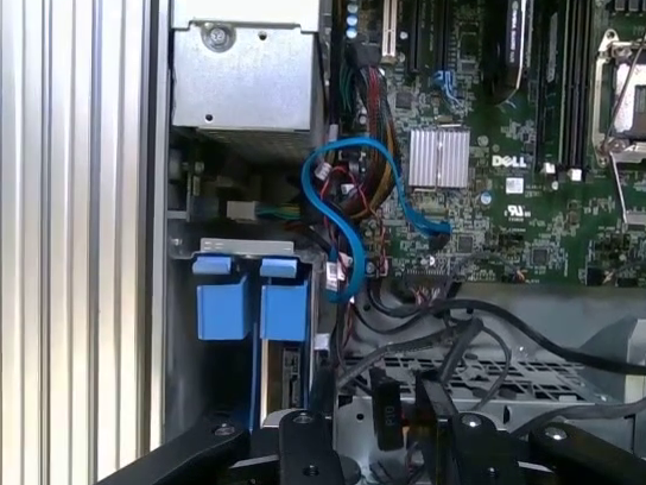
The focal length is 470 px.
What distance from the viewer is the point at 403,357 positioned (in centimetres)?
36.1

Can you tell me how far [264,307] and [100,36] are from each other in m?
0.288

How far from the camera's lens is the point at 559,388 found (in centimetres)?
30.1

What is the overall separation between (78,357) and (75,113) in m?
0.196

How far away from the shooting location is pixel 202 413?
11.23 inches

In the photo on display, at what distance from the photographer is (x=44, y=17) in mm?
375

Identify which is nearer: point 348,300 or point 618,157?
point 348,300

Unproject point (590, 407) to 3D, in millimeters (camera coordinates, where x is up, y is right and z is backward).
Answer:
(-89, 145, -247)

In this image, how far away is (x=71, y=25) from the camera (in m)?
0.375

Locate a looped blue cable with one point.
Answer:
[356, 265]

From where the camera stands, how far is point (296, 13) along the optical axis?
0.687 ft

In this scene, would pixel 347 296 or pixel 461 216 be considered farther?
pixel 461 216

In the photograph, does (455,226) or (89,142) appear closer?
(455,226)

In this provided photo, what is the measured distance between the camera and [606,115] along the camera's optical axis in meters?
0.347

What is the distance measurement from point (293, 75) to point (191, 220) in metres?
0.088

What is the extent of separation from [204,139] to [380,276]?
174mm

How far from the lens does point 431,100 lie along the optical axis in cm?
35.1

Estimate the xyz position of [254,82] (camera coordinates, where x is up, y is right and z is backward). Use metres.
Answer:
(0.072, -0.031, -0.212)
